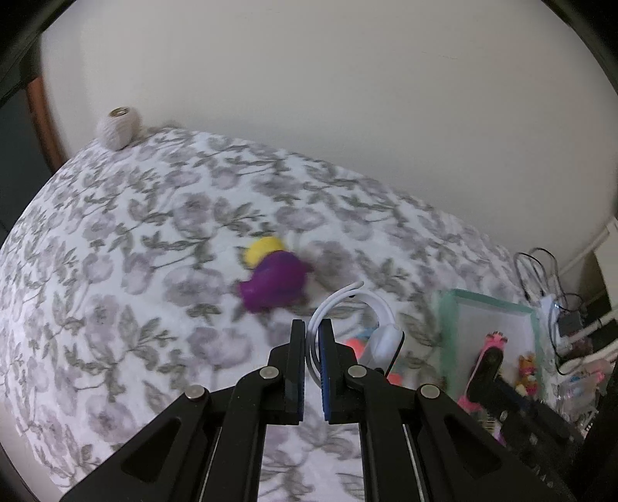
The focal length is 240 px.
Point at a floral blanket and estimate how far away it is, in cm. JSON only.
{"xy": [121, 265], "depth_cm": 23.6}
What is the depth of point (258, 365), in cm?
21.4
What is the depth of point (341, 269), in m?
0.285
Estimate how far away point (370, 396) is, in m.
0.065
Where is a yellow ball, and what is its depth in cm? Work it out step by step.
Pixel: (265, 246)
Opposite edges: (245, 260), (280, 239)
Size in the image = sqrt((280 - 245)**2 + (260 - 239)**2) = 41 px
Real size ~ 4.3 cm
Depth = focal length * real size / size in the image = 240 * 4.3 / 41 = 25.2 cm
